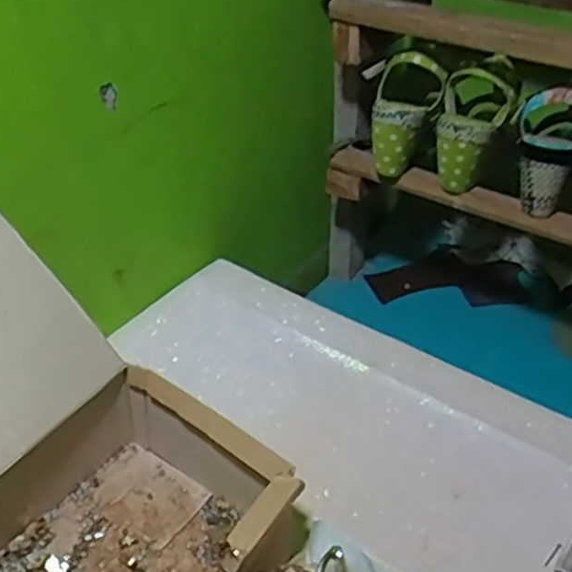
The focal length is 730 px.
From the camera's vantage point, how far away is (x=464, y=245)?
1169mm

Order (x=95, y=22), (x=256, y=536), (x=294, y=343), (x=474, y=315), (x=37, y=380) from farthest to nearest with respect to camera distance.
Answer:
(x=474, y=315), (x=294, y=343), (x=95, y=22), (x=37, y=380), (x=256, y=536)

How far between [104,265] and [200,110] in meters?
0.21

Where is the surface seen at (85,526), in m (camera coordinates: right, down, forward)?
(-0.176, 0.211, 0.637)

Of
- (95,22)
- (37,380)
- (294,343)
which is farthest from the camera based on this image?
(294,343)

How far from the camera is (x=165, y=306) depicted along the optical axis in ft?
2.83

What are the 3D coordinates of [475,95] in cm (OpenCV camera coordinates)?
(23.7, -23.8, 92.2)

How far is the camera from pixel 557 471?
0.68 meters

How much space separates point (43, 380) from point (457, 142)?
1.633 ft

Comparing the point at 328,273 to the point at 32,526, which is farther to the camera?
the point at 328,273

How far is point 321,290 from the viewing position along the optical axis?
114.2cm

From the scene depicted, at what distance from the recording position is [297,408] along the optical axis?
0.74 meters

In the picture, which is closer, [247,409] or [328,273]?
[247,409]

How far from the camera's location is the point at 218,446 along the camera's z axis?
0.61 meters

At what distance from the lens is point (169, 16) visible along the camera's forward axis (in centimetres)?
74.3

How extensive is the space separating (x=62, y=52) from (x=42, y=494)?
39.0cm

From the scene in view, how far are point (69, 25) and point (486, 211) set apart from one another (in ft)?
1.59

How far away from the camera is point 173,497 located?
0.66 m

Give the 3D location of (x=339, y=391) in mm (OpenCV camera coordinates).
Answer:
(55, 108, 753)

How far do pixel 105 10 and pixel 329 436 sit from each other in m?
0.45

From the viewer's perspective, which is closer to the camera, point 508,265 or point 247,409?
point 247,409

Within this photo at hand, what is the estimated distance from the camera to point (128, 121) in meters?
0.73

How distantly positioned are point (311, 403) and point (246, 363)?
8.6 cm
